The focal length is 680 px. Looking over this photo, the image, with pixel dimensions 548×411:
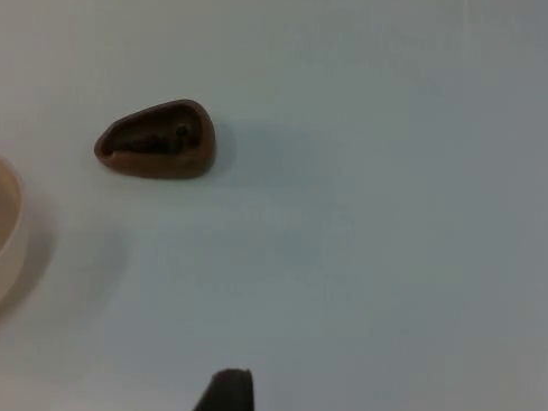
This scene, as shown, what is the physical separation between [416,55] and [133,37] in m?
0.271

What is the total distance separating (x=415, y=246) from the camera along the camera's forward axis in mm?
485

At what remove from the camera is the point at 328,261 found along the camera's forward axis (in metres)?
0.479

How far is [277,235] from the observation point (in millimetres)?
498

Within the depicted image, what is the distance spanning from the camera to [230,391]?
105 mm

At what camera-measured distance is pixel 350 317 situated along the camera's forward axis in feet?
1.466

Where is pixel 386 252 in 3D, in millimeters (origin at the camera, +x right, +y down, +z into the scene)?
(79, 33, 482)

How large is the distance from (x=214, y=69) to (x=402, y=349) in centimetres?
32.8

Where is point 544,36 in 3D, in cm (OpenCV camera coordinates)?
(25.2, -15.8, 64.8)

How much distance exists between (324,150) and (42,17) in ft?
1.129

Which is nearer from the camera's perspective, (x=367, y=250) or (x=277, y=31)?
(x=367, y=250)

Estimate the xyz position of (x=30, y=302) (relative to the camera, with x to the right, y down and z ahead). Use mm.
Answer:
(-165, 67, 467)

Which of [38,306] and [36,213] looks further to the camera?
[36,213]

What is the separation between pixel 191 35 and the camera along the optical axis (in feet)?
2.210

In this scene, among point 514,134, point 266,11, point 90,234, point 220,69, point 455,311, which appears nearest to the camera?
point 455,311

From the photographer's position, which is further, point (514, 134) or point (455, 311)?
point (514, 134)

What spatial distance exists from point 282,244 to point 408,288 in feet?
0.310

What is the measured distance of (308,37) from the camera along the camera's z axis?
66.4cm

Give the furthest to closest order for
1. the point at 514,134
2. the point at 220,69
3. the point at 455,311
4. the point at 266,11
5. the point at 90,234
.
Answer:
the point at 266,11 > the point at 220,69 > the point at 514,134 > the point at 90,234 > the point at 455,311

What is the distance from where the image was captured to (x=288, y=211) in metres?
0.513

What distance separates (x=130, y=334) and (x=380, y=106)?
0.289m

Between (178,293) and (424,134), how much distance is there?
0.243m

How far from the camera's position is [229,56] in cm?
64.8
